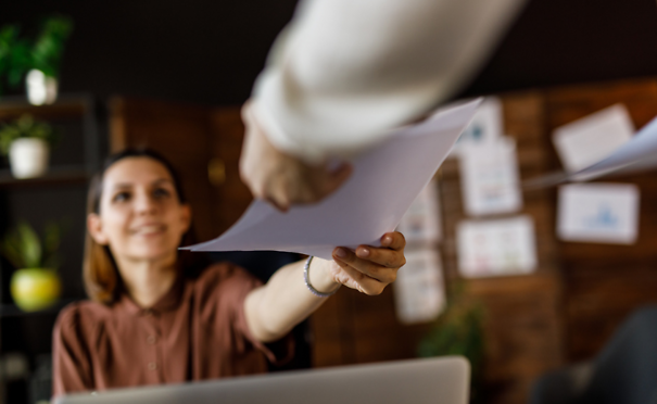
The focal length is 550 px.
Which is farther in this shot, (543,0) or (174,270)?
(543,0)

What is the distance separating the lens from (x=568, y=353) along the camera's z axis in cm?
358

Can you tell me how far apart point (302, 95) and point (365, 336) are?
3.28 metres

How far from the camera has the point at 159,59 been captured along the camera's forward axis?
12.6 feet

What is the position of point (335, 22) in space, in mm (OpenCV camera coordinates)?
(5, -126, 386)

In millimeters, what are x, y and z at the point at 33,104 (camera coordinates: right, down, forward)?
(-1678, -552, 3131)

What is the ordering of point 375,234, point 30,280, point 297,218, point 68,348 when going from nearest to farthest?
point 297,218
point 375,234
point 68,348
point 30,280

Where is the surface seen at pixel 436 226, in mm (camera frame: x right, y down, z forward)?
(705, 160, 3615)

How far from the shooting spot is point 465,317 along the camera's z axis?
10.6ft

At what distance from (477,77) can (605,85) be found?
814 millimetres

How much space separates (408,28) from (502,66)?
3798mm

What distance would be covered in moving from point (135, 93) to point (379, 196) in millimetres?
3563

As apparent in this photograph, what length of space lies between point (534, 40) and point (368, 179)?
3729mm

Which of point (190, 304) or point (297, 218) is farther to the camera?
point (190, 304)

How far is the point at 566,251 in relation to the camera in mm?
3602

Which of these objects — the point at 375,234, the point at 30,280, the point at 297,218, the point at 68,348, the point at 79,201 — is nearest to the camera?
the point at 297,218

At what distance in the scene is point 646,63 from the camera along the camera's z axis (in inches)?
149

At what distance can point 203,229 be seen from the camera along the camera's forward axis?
3.50 m

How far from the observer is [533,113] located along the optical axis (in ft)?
11.7

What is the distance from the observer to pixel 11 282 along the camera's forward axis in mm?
3531

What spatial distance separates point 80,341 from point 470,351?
2.31 meters

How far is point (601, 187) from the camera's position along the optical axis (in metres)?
3.61
